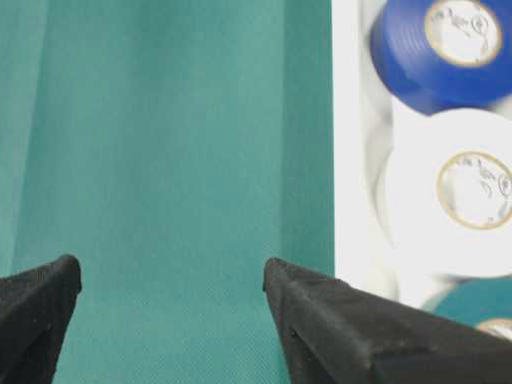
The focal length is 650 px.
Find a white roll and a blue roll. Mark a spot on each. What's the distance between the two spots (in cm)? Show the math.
White roll: pixel (446, 190), depth ≈ 29.5 cm
Blue roll: pixel (442, 52), depth ≈ 29.6 cm
Offset across the image ≈ 6.3 cm
Depth offset = 29.6 - 29.5 = 0.1 cm
Total distance = √(offset across the image² + depth offset²) = √(6.3² + 0.1²) = 6.3 cm
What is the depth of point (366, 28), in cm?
31.6
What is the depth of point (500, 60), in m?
0.298
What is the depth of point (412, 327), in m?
0.100
